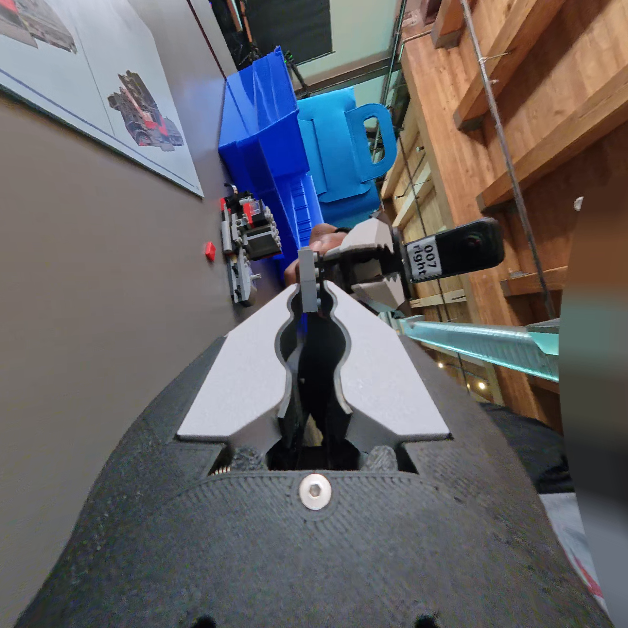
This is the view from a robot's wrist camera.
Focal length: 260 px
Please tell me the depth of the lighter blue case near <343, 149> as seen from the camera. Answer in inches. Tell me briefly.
The depth of the lighter blue case near <343, 149> is 26.1 in.
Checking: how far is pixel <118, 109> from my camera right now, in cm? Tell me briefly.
The estimated depth of pixel <118, 109> from the camera is 14.3 cm.
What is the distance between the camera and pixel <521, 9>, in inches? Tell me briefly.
Along the camera's viewing axis, pixel <521, 9> is 92.4 in out.
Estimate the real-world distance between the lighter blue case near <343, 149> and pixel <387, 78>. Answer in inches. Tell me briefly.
A string stretched from the lighter blue case near <343, 149> to pixel <387, 78> would measure 218.6 in.
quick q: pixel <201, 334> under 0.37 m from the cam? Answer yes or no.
Yes
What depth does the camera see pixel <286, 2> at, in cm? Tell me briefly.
The estimated depth of pixel <286, 2> from the camera is 317.2 cm.
